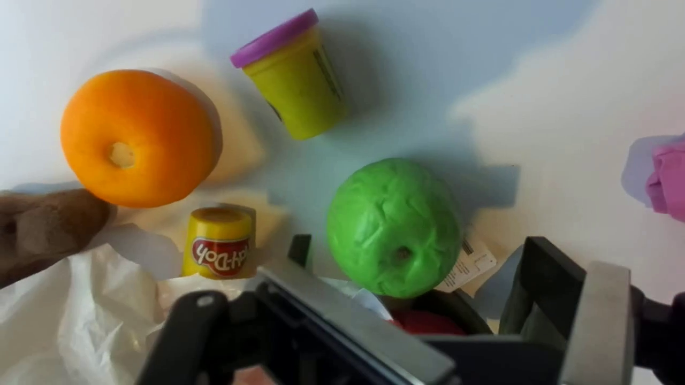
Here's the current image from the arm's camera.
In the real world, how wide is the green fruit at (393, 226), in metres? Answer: 0.076 meters
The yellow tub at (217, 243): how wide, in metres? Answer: 0.038 meters
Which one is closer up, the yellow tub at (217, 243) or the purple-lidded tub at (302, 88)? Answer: The purple-lidded tub
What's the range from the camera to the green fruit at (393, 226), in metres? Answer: 0.198 meters
